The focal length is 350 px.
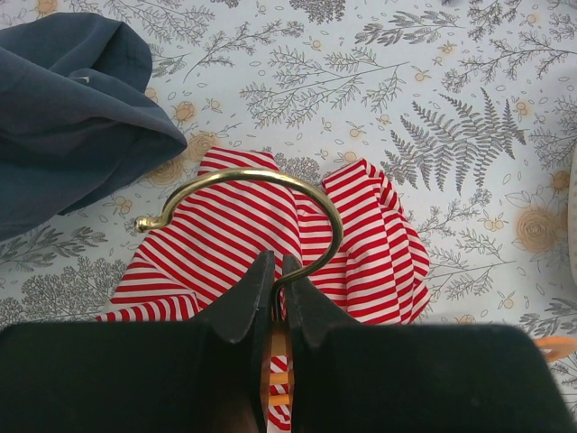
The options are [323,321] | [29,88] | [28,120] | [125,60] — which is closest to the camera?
[323,321]

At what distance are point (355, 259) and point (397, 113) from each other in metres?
0.163

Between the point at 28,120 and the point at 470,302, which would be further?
the point at 470,302

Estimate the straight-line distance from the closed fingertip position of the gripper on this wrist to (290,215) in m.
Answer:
0.134

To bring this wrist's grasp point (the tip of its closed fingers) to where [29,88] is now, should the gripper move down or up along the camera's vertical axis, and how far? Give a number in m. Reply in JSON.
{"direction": "up", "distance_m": 0.078}

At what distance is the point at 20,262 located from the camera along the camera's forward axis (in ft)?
1.060

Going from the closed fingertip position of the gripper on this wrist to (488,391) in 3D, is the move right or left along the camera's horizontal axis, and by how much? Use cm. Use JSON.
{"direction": "right", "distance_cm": 1.9}

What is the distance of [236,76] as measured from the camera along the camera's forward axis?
1.127 feet

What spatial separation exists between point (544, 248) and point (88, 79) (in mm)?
426

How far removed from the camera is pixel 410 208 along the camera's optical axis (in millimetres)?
339

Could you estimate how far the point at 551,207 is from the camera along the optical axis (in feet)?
1.129

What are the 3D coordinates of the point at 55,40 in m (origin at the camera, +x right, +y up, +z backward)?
(-0.187, 0.149, -0.289)

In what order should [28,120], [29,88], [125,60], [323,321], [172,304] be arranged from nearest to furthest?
[323,321] → [29,88] → [28,120] → [172,304] → [125,60]

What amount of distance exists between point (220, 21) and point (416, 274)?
0.302m

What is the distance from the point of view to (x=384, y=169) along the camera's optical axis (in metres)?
0.341

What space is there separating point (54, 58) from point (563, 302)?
19.97 inches

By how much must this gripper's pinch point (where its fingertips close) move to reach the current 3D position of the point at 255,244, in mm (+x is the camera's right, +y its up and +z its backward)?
(-20, -2, -139)

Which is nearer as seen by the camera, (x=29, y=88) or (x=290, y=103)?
(x=29, y=88)

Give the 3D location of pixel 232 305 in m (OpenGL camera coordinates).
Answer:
(-0.012, -0.022, -0.089)

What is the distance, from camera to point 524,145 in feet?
1.141

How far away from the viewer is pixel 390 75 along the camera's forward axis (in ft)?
1.144

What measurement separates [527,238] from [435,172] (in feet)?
0.365

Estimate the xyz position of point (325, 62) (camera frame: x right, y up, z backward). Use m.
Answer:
(0.043, 0.155, -0.348)

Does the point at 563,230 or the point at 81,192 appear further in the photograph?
the point at 563,230

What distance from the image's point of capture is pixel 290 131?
1.119ft

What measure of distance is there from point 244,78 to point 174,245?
0.174 metres

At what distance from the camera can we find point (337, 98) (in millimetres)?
345
